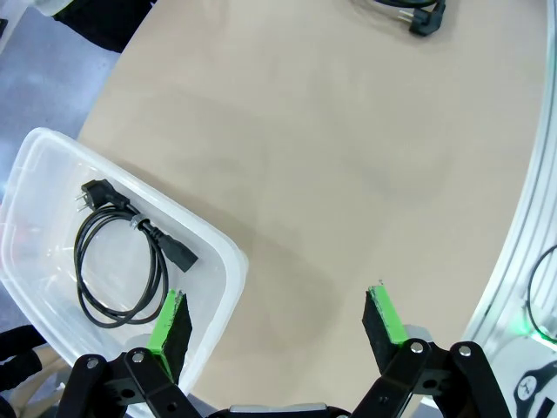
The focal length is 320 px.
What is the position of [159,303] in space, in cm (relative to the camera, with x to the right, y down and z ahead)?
(-14.2, 10.8, 35.3)

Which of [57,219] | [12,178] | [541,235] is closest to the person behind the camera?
[12,178]

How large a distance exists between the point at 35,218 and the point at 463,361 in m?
0.491

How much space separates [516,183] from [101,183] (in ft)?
1.683

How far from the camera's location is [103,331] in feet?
1.113

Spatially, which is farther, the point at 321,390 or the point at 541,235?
the point at 541,235

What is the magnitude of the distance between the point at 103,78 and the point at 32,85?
0.747 m

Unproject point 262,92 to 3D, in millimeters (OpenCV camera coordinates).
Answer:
(-19, -148, 367)

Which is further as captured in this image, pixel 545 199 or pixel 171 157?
pixel 545 199

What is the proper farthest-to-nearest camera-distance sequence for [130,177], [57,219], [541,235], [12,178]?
[541,235]
[57,219]
[12,178]
[130,177]

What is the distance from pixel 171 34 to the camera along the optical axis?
15.70 inches

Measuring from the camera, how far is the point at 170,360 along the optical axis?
4.23 inches

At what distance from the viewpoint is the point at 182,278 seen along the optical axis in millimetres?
360

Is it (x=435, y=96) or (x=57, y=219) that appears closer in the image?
(x=435, y=96)

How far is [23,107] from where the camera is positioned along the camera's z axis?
5.240 ft

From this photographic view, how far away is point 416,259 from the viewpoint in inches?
12.78

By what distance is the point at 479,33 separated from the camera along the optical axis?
1.057ft

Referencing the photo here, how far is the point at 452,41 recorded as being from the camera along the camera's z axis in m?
0.329

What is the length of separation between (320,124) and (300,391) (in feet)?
1.038

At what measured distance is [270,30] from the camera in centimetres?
37.2

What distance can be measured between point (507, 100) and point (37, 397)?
228.0 cm

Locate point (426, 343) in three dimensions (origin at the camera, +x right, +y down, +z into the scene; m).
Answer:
(0.053, 0.046, 0.097)

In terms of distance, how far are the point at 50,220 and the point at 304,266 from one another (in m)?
0.369
